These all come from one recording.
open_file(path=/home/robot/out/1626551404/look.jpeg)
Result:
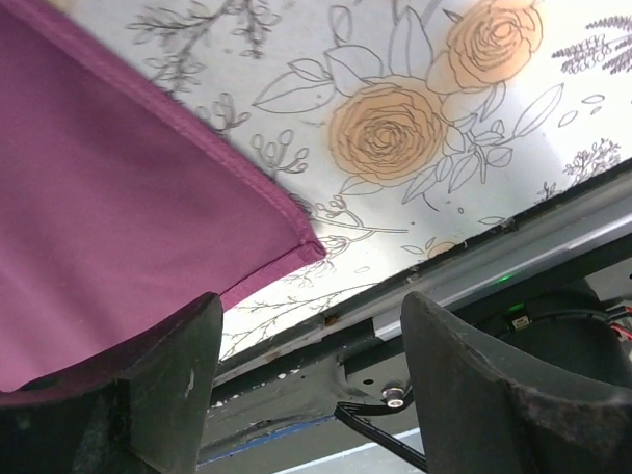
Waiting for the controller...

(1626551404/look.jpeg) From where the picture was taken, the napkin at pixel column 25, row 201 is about 16.7 centimeters away.
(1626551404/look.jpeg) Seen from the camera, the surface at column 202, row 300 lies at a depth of 13.3 centimeters.
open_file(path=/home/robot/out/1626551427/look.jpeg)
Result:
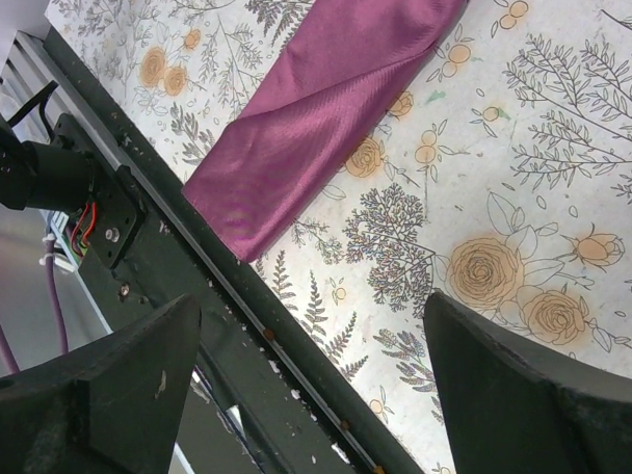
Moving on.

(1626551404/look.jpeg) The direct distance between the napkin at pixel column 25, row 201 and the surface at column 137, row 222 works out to 4.1 centimeters.
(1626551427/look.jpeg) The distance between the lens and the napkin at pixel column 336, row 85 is 28.3 centimeters.
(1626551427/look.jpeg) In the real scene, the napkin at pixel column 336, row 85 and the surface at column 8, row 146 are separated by 27.9 centimeters, point to point.
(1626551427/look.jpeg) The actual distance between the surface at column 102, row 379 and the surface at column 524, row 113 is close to 23.8 centimeters.
